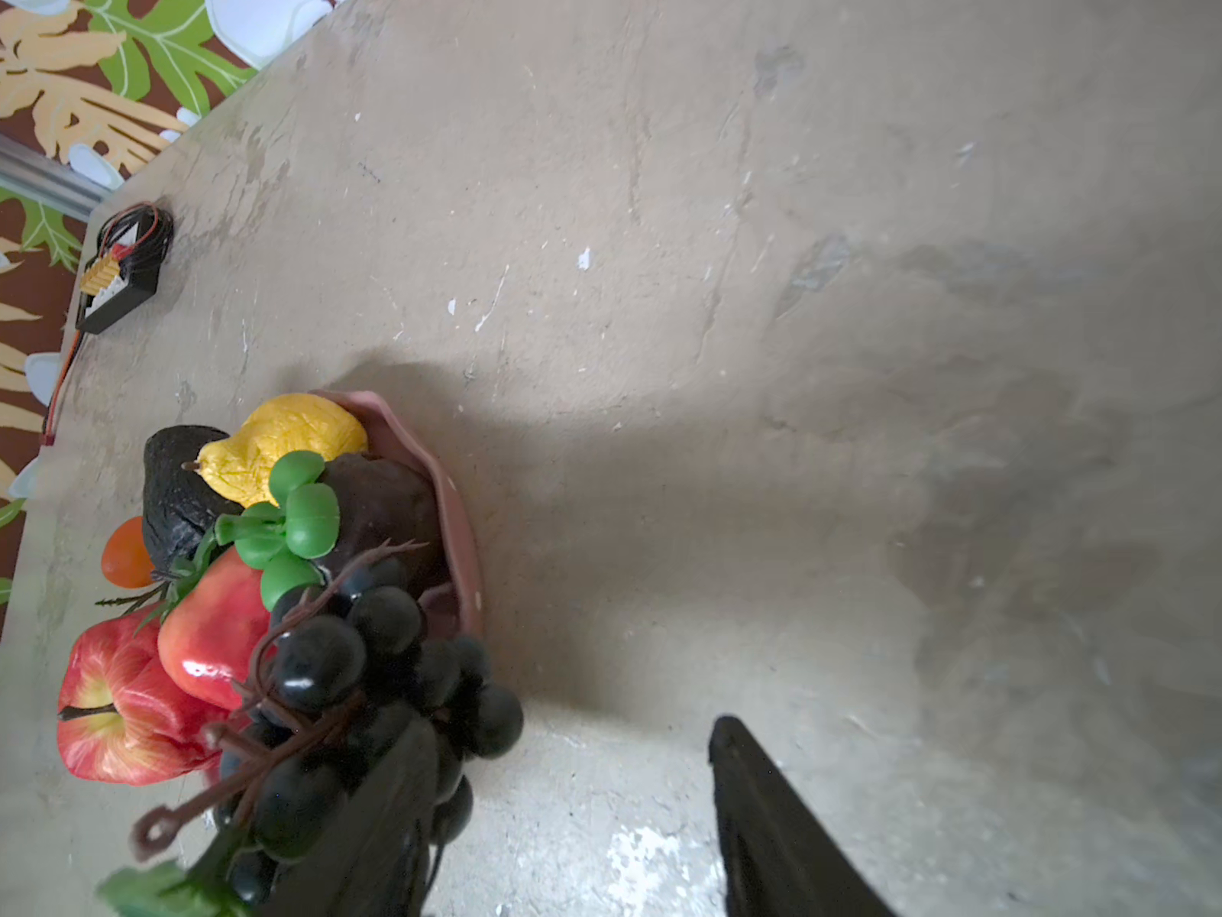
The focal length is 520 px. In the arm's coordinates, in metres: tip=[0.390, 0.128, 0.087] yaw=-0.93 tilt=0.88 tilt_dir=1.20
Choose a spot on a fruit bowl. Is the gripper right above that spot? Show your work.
Fruit bowl: at (454, 600)
Spot straight below the gripper: (695, 689)
Offset right in the image ≈ -0.076 m
Offset up in the image ≈ 0.025 m
Image right, in the arm's axes = (cos(yaw), sin(yaw)) = (cos(-0.93), sin(-0.93)) = (0.598, -0.802)
Image up, in the arm's axes = (-sin(yaw), cos(yaw)) = (0.802, 0.598)
Move = offset right × image right + offset up × image up = -0.076 × (0.598, -0.802) + 0.025 × (0.802, 0.598) = (-0.025, 0.076) m
New position = tip + move = (0.390, 0.128) + (-0.025, 0.076) = (0.365, 0.204) m
Distance to move = √((-0.025)² + 0.076²) = 0.080 m
Lined up (within 0.02 m)? 0.080 ≥ 0.02, so no
